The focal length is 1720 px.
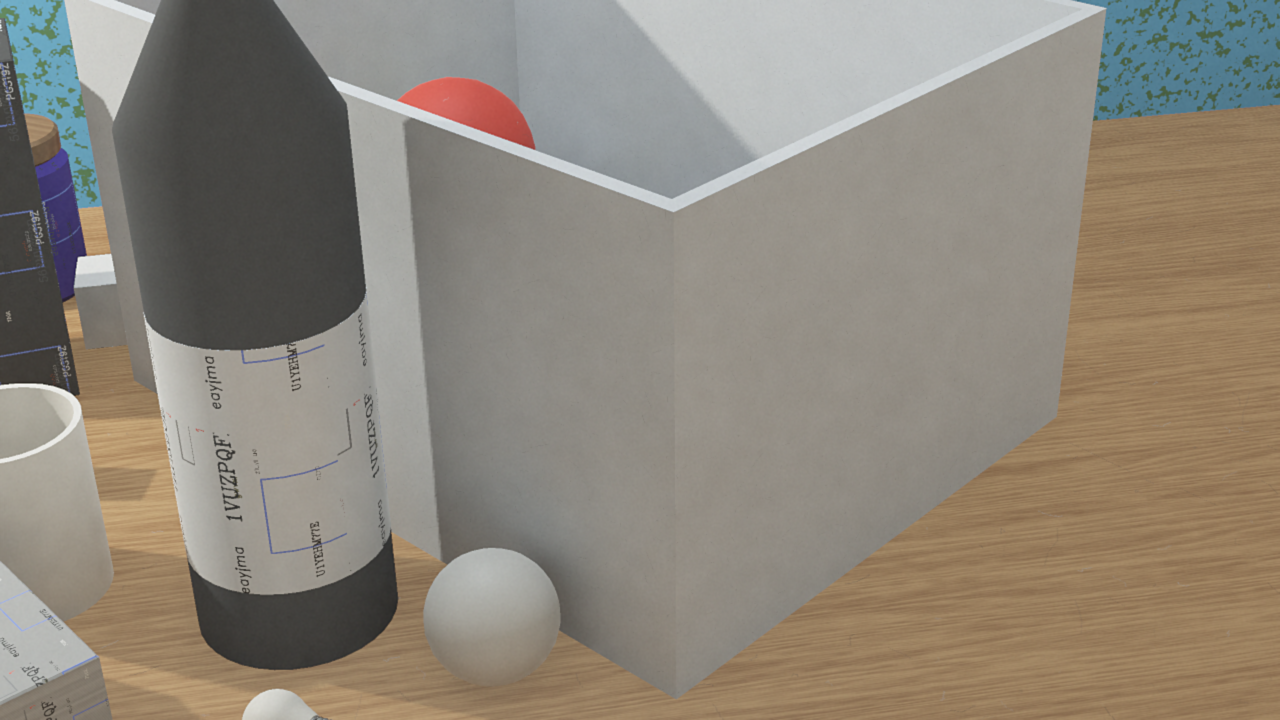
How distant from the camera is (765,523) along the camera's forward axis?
0.72m

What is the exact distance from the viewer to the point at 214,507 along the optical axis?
0.69 metres

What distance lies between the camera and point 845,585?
0.78 metres

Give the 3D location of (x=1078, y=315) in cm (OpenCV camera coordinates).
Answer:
(25.5, -2.6, 99.7)

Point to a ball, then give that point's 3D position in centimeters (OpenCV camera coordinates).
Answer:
(491, 617), at (-5.9, 10.3, 68.5)

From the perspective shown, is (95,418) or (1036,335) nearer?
(1036,335)

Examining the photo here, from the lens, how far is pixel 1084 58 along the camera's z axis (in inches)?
31.18

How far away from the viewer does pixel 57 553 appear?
745 millimetres

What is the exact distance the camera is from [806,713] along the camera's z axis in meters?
0.70

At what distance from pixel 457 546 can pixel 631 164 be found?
0.34 m

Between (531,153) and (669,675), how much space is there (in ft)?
0.73

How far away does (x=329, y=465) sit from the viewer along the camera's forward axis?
2.266ft

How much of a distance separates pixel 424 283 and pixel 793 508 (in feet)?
0.60

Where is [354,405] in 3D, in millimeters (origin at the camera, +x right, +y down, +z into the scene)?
(-115, 18, 692)

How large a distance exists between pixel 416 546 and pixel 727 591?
0.17m

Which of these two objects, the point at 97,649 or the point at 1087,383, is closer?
the point at 97,649

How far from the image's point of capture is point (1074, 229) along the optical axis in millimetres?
843

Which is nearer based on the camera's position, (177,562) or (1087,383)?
(177,562)
